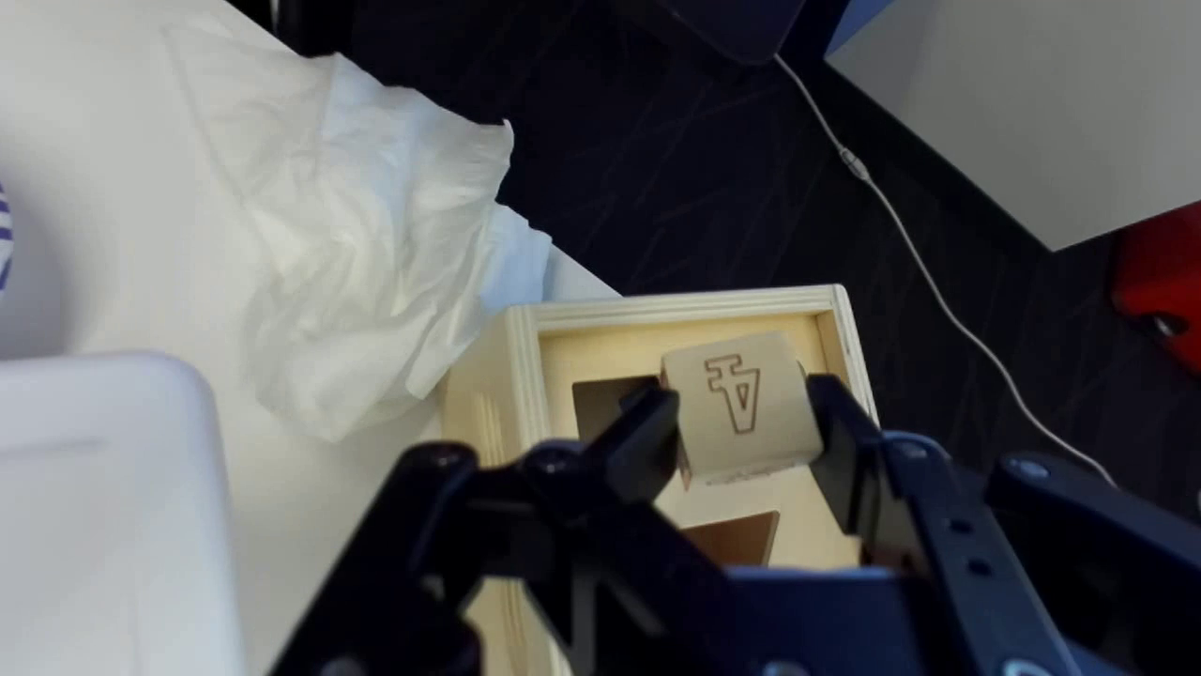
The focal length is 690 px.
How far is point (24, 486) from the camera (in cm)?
18.1
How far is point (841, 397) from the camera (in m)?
0.151
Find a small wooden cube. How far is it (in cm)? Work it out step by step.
Position in the image: (748, 423)
Opposite edges: (726, 341), (755, 475)
Apparent span = sqrt((755 - 726)^2 + (475 - 341)^2) = 137 px
True span: about 3.2 cm
Depth = focal length * true span / apparent span = 690 * 3.2 / 137 = 16.1 cm
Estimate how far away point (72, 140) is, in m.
0.317
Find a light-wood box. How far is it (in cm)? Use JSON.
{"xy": [552, 345], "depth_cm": 22.9}
